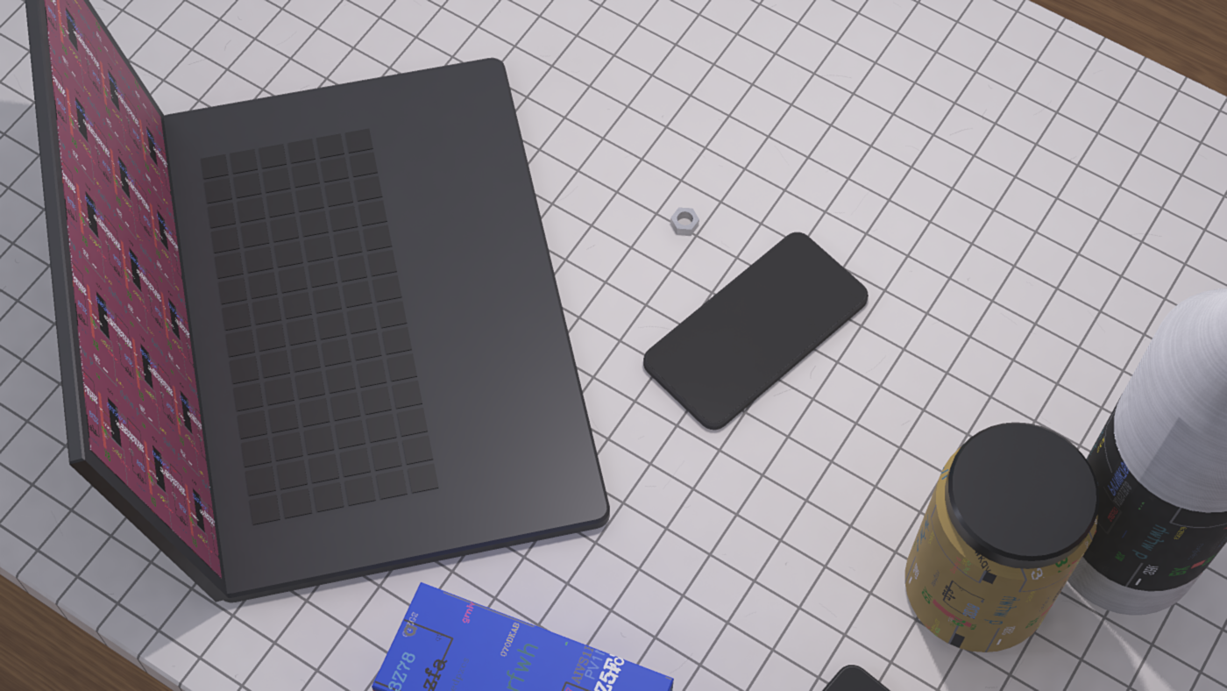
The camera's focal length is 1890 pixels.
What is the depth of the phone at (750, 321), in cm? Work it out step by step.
Actual size ≈ 6.8 cm
Endpoints: (722, 289), (790, 369)
Apparent size = √((790 − 722)² + (369 − 289)²) = 105 px
Depth = focal length × actual size / apparent size = 1890 × 6.8 / 105 = 122.4 cm
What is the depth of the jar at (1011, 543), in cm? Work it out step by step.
Actual size ≈ 8.3 cm
Endpoints: (932, 495), (1068, 578)
Apparent size = √((1068 − 932)² + (578 − 495)²) = 159 px
Depth = focal length × actual size / apparent size = 1890 × 8.3 / 159 = 98.7 cm
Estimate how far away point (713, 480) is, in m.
1.142
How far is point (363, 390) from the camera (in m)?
1.155
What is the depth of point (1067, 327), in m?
1.192
